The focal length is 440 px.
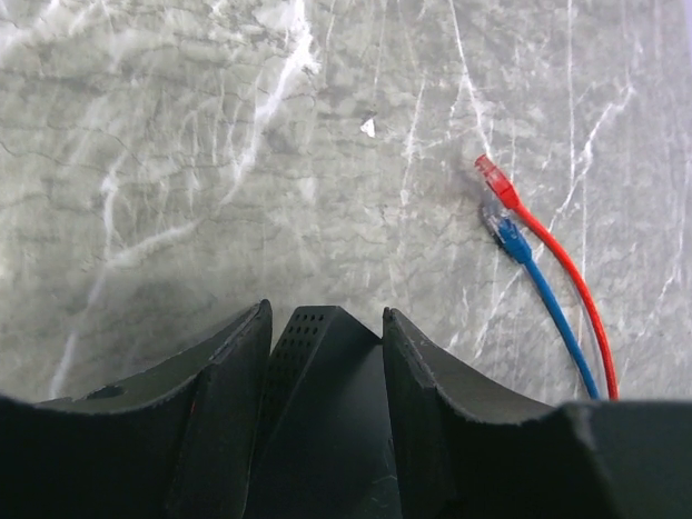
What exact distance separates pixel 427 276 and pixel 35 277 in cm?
15.5

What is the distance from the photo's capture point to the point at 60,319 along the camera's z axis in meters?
0.116

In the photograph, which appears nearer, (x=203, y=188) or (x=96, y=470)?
(x=96, y=470)

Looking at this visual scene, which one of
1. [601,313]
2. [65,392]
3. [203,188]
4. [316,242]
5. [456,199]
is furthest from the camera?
[601,313]

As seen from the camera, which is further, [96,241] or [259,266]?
[259,266]

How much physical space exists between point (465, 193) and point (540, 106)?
0.118 m

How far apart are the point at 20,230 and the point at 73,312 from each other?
0.083 feet

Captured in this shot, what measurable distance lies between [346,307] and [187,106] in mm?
94

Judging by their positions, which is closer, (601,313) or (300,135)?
(300,135)

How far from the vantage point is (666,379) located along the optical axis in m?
0.398

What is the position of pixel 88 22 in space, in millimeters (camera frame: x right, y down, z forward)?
(-77, -71, 129)

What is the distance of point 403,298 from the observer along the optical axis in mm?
198

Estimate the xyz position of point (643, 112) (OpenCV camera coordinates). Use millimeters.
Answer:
(299, -148, 437)

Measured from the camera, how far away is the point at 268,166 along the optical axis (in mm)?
162

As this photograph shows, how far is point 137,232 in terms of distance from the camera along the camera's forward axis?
13.1 centimetres

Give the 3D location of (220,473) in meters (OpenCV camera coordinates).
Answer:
(-0.027, 0.046, 0.092)

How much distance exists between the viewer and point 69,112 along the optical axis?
0.123 m

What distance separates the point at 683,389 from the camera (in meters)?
0.423

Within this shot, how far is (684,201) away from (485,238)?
400 mm

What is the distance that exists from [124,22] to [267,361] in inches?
4.64

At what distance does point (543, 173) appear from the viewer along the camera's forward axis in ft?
0.958

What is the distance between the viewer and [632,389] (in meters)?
0.347

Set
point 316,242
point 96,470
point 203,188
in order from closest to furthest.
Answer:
point 96,470
point 203,188
point 316,242
